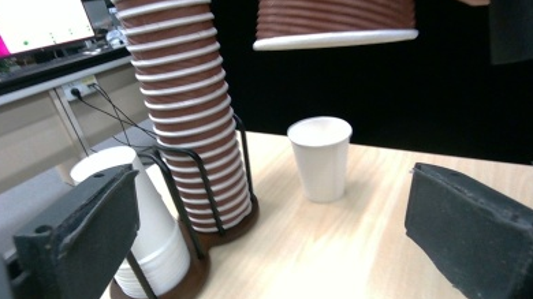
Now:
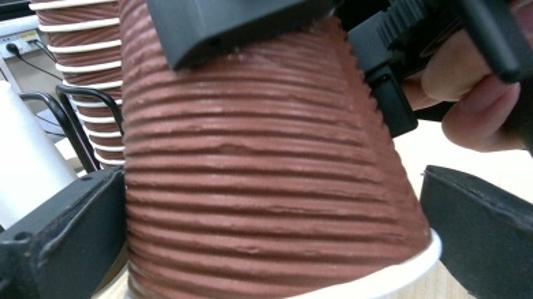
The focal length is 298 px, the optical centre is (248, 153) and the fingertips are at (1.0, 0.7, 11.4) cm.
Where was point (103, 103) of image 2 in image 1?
[190, 157]
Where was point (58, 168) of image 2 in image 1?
[157, 218]
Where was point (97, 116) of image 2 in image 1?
[184, 166]
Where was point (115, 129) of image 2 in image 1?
[196, 176]
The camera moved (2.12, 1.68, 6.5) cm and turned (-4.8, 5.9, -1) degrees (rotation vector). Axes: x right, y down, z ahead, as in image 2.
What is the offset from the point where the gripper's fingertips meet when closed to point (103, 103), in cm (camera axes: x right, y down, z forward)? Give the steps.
Same point in image 1: (190, 157)
Lens distortion: small
Without the rotation = (190, 157) rotated by (4.8, -5.9, 1) degrees = (157, 130)
Disparity in x = 157 - 103 = 54 px
Pixels from centre = 157 - 248 = -91 px
Depth = (focal length * move right - pixels from centre * move ahead) / disparity = (298 * 2.12 - (-91) * 6.5) / 54 = (631.76 - (-591.5)) / 54 = 1223.26 / 54 = 22.7 cm
Right of the camera = (x - centre x) * depth / focal length = (103 - 248) * 22.7 / 298 = -11.0 cm
Down from the camera = (y - centre y) * depth / focal length = (103 - 153) * 22.7 / 298 = -3.8 cm
From the fingertips = (right, down, depth) - fingertips = (-11.0, -3.8, 22.7) - (1.0, 0.7, 11.4) = (-12.0, -4.5, 11.3) cm
Between the fingers? no
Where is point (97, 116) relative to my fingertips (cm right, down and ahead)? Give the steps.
Same point in image 1: (184, 166)
Lens distortion: small
Without the rotation = (184, 166) rotated by (4.8, -5.9, 1) degrees = (151, 140)
Disparity in x = 151 - 97 = 54 px
Pixels from centre = 151 - 248 = -97 px
Depth = (focal length * move right - pixels from centre * move ahead) / disparity = (298 * 2.12 - (-97) * 6.5) / 54 = (631.76 - (-630.5)) / 54 = 1262.26 / 54 = 23.4 cm
Right of the camera = (x - centre x) * depth / focal length = (97 - 248) * 23.4 / 298 = -11.9 cm
Down from the camera = (y - centre y) * depth / focal length = (116 - 153) * 23.4 / 298 = -2.9 cm
From the fingertips = (right, down, depth) - fingertips = (-11.9, -2.9, 23.4) - (1.0, 0.7, 11.4) = (-12.9, -3.6, 12.0) cm
Between the fingers? no
